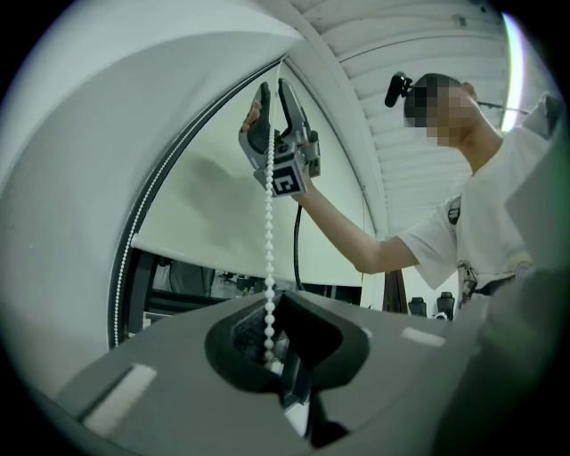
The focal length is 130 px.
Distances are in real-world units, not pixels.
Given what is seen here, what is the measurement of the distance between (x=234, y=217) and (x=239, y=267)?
0.105m

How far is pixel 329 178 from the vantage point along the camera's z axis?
0.717 m

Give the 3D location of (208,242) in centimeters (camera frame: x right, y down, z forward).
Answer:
(-13.8, 2.9, 22.7)

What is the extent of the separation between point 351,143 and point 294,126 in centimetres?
116.7

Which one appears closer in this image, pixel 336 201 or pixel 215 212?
pixel 215 212

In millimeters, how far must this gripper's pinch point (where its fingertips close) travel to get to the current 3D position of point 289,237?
278

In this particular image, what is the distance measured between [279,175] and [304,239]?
0.294m

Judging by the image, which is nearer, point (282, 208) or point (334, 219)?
point (334, 219)

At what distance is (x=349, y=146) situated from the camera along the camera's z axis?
1038 millimetres

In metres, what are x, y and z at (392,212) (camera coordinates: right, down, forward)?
(2.103, -0.281, 2.197)

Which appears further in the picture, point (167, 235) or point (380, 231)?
point (380, 231)

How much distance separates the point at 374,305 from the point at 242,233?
277.8 cm

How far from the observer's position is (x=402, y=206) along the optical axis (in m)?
1.974

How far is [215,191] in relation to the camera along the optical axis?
0.796 feet

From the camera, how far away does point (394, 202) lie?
6.389ft

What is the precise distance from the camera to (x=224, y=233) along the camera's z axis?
25.2 cm

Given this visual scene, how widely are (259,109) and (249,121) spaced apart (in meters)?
0.026

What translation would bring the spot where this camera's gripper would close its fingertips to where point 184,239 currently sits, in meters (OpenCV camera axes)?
(-0.175, -0.033, 0.085)

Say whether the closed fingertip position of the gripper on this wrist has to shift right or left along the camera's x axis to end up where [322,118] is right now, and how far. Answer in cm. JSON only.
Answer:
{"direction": "right", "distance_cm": 26.9}

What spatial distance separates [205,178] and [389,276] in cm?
310.2

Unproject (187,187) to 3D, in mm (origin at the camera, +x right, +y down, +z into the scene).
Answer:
(-171, -70, 203)

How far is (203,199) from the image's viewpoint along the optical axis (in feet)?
0.737

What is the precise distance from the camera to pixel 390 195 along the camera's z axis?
6.038 feet

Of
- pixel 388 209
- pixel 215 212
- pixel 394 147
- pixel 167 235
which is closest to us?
pixel 167 235

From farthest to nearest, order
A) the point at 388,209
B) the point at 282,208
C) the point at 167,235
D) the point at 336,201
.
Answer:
the point at 388,209, the point at 336,201, the point at 282,208, the point at 167,235

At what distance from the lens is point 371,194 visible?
1.627 m
